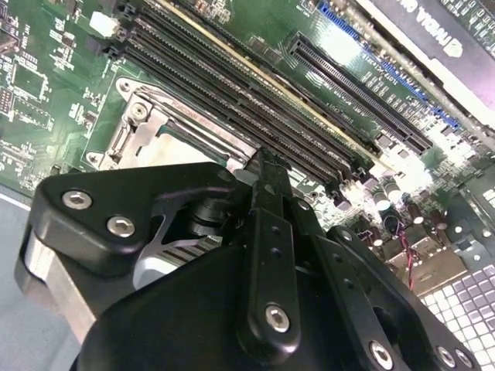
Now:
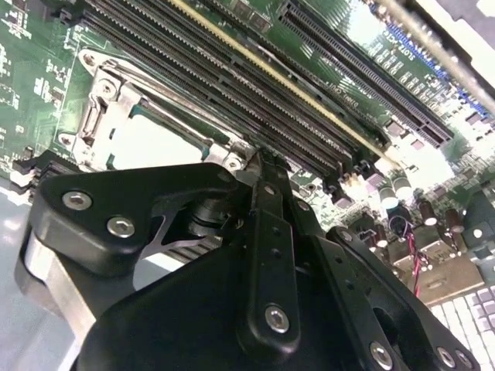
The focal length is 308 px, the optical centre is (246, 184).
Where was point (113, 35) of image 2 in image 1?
[148, 66]
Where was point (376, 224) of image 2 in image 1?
[371, 226]
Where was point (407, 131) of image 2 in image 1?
[394, 142]
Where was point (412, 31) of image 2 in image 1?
[403, 66]
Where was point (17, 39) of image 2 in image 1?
[60, 70]
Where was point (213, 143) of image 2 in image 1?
[230, 157]
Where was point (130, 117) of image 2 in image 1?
[157, 135]
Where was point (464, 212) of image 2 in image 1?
[445, 213]
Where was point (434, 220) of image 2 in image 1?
[421, 219]
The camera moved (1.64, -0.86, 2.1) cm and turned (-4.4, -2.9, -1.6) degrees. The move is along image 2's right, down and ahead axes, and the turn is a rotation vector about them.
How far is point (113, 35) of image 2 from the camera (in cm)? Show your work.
Same point in image 1: (148, 66)
Lens distortion: small
Corrected for the turn = (148, 66) rotated by (4.4, 2.9, 1.6) degrees = (166, 37)
Disparity in x = 166 - 113 = 53 px
Pixels from centre = 166 - 246 = -80 px
Depth = (focal length * move right - pixels from centre * move ahead) / disparity = (308 * 1.64 - (-80) * 2.1) / 53 = (505.12 - (-168)) / 53 = 673.12 / 53 = 12.7 cm
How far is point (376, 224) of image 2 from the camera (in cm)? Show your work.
Same point in image 1: (371, 226)
Lens distortion: small
Corrected for the turn = (371, 226) rotated by (4.4, 2.9, 1.6) degrees = (388, 206)
Disparity in y = 206 - 224 = -18 px
Pixels from centre = 206 - 184 = 22 px
Depth = (focal length * move down - pixels from centre * move ahead) / disparity = (308 * (-0.86) - 22 * 2.1) / (-18) = (-264.88 - 46.2) / (-18) = -311.08 / (-18) = 17.3 cm
